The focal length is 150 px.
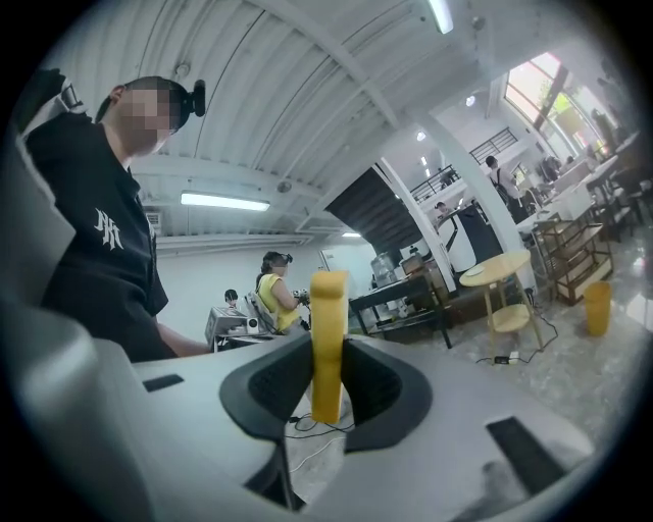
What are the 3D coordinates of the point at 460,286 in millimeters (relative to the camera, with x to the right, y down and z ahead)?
(1975, 392, 1849)

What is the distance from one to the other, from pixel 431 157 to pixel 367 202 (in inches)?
266.95

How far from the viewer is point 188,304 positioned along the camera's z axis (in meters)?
2.188

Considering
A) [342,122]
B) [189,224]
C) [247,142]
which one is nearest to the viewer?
[247,142]

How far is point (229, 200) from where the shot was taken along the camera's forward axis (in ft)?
5.680

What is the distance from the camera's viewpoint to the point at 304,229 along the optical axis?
140.62 inches

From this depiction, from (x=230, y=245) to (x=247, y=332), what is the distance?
3.253 metres

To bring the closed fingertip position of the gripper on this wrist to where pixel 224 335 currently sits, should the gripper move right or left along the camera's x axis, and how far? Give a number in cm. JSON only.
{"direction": "left", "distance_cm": 16.4}

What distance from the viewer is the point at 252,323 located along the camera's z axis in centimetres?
27.4

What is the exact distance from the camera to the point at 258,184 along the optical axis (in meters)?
1.943

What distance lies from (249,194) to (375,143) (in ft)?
6.931

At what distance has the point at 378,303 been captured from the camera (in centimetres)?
178.2

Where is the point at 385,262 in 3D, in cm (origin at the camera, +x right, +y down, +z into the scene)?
(125.9, 4.6, 320.3)

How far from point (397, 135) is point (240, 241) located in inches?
128.00

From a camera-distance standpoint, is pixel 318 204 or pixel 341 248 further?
pixel 341 248

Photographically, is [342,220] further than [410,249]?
Yes

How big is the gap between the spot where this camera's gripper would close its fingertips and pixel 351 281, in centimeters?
497.2

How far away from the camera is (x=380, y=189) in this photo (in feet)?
9.337

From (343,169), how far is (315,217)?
125.8 centimetres

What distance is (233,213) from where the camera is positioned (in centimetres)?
250.5

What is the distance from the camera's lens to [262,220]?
10.151 feet

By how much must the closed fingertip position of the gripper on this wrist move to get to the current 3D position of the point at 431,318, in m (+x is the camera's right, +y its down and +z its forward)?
(1.137, 0.577, 1.327)

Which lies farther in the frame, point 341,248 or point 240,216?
point 341,248

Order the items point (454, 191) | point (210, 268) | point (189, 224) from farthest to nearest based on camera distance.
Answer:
point (454, 191), point (210, 268), point (189, 224)

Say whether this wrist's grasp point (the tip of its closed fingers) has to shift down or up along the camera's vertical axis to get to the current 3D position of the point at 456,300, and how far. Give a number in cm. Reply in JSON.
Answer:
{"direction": "down", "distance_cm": 46.9}

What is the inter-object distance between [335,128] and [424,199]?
21.415ft

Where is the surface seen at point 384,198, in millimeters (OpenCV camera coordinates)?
(1206, -1300, 3004)
